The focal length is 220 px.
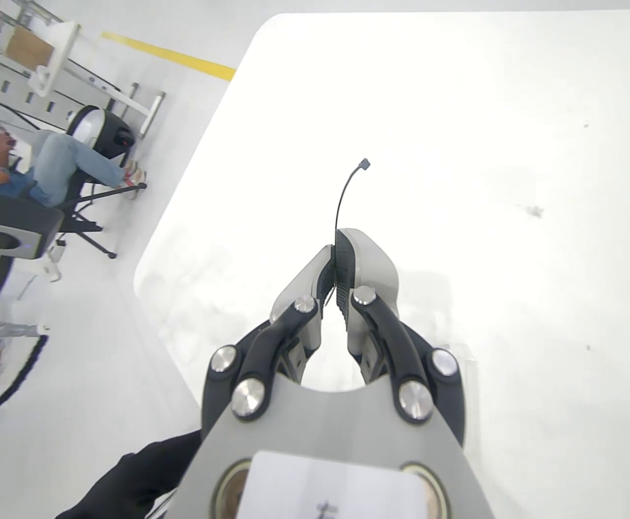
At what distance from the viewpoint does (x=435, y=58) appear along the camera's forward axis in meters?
0.248

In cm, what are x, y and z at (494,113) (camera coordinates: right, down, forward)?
(15.4, -12.4, 21.1)

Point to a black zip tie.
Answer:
(340, 199)

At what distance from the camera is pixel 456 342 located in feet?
0.624

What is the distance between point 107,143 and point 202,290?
8.839 ft

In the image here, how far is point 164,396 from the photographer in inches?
51.14

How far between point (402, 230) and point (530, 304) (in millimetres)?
118

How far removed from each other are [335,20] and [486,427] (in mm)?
514

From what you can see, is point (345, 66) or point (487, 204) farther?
point (345, 66)

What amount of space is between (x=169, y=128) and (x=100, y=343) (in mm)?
1845

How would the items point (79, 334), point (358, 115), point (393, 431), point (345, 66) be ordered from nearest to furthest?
point (393, 431) < point (358, 115) < point (345, 66) < point (79, 334)

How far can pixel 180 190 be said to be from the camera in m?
0.429

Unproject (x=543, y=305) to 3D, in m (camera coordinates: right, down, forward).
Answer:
(0.162, 0.049, 0.170)

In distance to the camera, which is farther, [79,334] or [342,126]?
[79,334]

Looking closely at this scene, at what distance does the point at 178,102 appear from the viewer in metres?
1.913

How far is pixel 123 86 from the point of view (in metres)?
2.562

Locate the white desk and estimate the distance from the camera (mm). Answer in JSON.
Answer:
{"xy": [492, 108], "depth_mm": 213}

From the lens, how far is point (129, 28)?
2.768 metres

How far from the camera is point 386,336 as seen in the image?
0.069m
